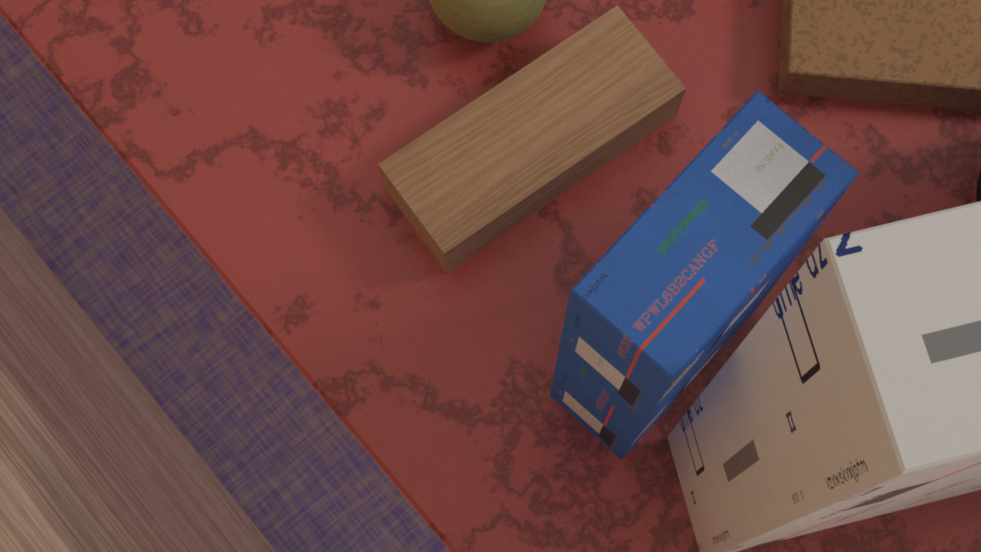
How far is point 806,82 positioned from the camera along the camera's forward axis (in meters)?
0.59

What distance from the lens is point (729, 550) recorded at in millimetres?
503

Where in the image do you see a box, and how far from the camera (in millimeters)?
[692, 271], 403 millimeters

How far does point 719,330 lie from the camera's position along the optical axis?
40.5cm

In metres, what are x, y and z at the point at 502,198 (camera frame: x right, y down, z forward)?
(0.005, -0.034, 0.564)

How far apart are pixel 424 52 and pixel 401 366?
151mm

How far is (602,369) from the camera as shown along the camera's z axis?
1.492ft

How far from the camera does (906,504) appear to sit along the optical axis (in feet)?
1.65

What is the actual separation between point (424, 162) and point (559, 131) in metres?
0.06

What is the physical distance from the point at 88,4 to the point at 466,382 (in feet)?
0.85

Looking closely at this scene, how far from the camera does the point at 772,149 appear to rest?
1.357ft

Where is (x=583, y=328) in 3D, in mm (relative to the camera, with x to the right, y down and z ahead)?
(30, 17, 428)

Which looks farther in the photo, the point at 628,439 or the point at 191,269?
the point at 191,269

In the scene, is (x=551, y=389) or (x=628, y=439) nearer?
(x=628, y=439)

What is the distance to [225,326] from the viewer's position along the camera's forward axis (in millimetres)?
1315

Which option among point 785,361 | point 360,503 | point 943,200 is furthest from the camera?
point 360,503

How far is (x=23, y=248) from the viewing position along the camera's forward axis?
49.11 inches

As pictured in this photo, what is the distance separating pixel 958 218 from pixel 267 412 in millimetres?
1061
